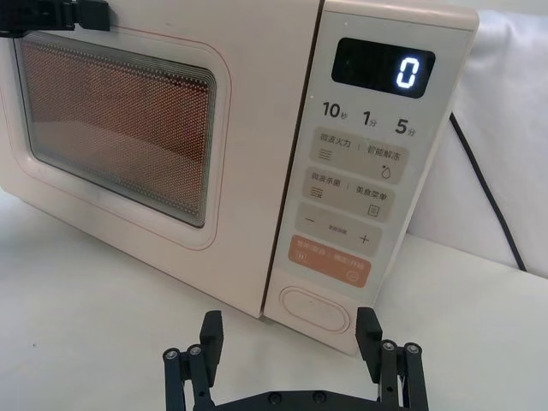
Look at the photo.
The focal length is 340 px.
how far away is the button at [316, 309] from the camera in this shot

0.261 metres

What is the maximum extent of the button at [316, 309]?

0.057 metres

